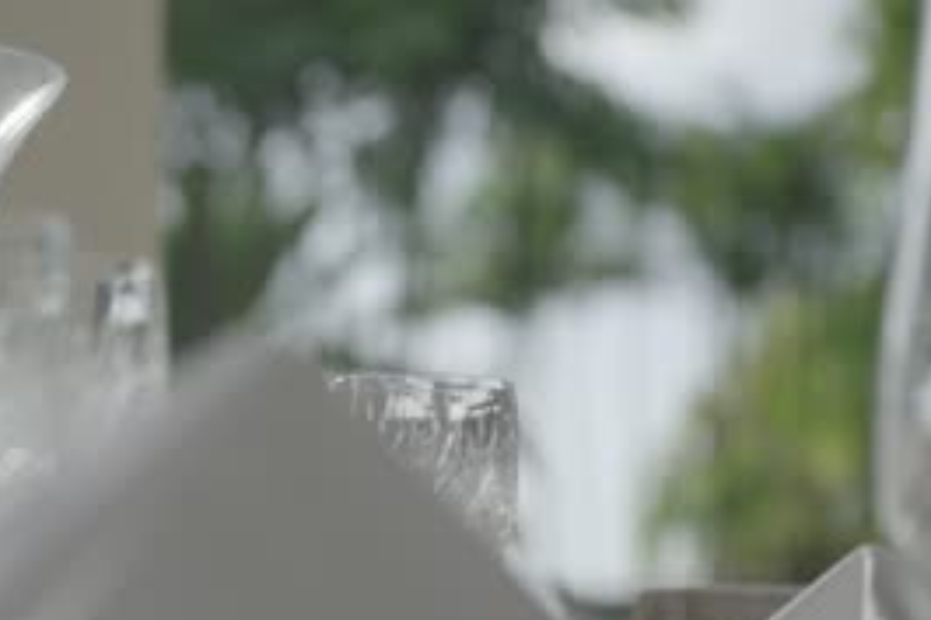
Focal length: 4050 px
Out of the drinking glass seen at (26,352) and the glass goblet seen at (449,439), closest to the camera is the drinking glass.
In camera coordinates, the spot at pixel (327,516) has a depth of 4.2 feet.
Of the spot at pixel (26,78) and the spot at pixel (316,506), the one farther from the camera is the spot at pixel (26,78).
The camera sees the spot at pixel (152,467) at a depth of 4.2 feet.
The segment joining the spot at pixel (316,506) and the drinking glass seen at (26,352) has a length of 0.7 feet.
